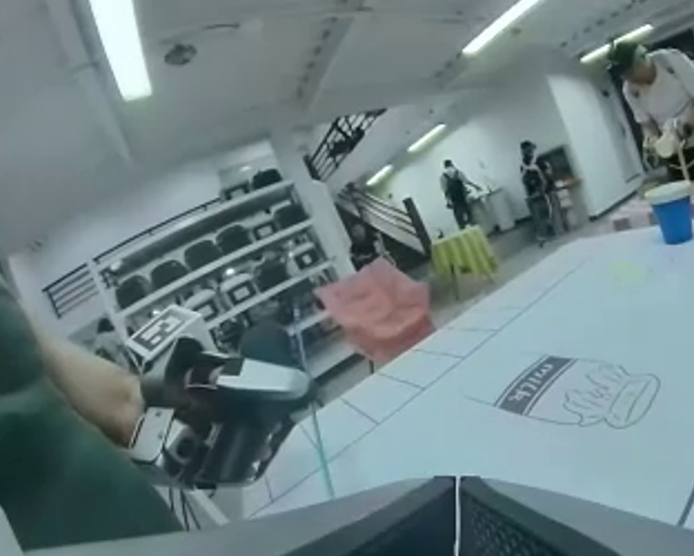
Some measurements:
- Is the small blue cup at x=666, y=214 in front of point x=283, y=41, as seen from the camera?
A. No B. Yes
- B. Yes
- Judging from the image, how far is point x=523, y=65 from point x=590, y=150?
A. 1.64 metres B. 2.48 metres C. 3.75 metres D. 1.08 metres
- A. 1.64 metres
- What is the distance between the camera and point x=663, y=490?
A. 0.21 metres B. 0.10 metres
- B. 0.10 metres
- Depth-wise, which is further back, point x=185, y=390 or point x=328, y=116?
A. point x=185, y=390 B. point x=328, y=116
- B. point x=328, y=116
- I'd like the distance from the camera to point x=590, y=150.
A. 9.14 metres B. 4.10 metres C. 6.12 metres
- B. 4.10 metres
- Does point x=466, y=241 lie beyond 6.9 metres of the camera?
A. Yes B. No
- B. No
- What's the distance from my viewpoint to point x=523, y=65?
A. 6.00 metres B. 3.99 metres
- B. 3.99 metres
